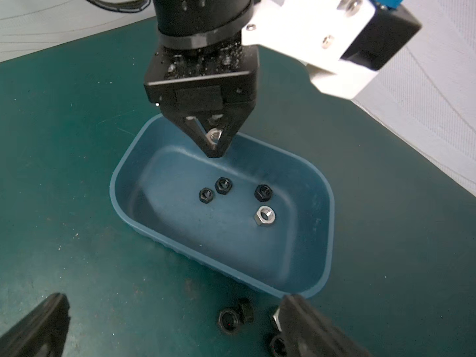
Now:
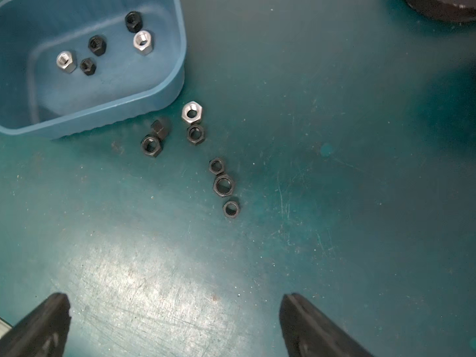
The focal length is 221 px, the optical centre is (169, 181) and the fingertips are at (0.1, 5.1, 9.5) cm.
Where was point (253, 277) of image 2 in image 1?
out of view
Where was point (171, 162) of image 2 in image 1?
[238, 356]
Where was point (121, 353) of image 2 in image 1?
out of view
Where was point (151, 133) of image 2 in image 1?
[236, 308]
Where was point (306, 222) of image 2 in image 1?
out of view
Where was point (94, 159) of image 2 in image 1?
[160, 281]
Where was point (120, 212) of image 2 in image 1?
out of view
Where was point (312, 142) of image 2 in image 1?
out of view
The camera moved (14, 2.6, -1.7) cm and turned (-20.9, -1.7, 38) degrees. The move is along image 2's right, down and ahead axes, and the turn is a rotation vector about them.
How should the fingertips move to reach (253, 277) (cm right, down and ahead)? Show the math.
Match in image 1: out of view, so can't triangulate
Estimated depth ≈ 24.9 cm
Right of the camera ≈ 9.4 cm
Down from the camera ≈ 10.1 cm
Offset = (right, down, depth) - fingertips = (9.4, 10.1, 24.9) - (0.1, 5.1, 9.5) = (9.3, 5.0, 15.4) cm
Would the fingertips close on that exact spot? no
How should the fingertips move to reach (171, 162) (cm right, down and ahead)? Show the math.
Match in image 1: (238, 356)
Lens distortion: small
Corrected for the turn = (238, 356) rotated by (20.9, 1.7, -38) degrees = (292, 190)
Parallax in x = 292 - 171 = 121 px
Pixels from centre = 292 - 169 = 123 px
Depth = (focal length × move right - pixels from centre × move ahead) / parallax = (221 × 14 - 123 × (-1.7)) / 121 = (3094 - (-209.1)) / 121 = 3303.1 / 121 = 27.3 cm
Right of the camera = (x - centre x) × depth / focal length = (171 - 169) × 27.3 / 221 = 0.2 cm
Down from the camera = (y - centre y) × depth / focal length = (162 - 181) × 27.3 / 221 = -2.3 cm
Offset = (right, down, depth) - fingertips = (0.2, -2.3, 27.3) - (0.1, 5.1, 9.5) = (0.1, -7.4, 17.8) cm
Would the fingertips close on that exact spot? no
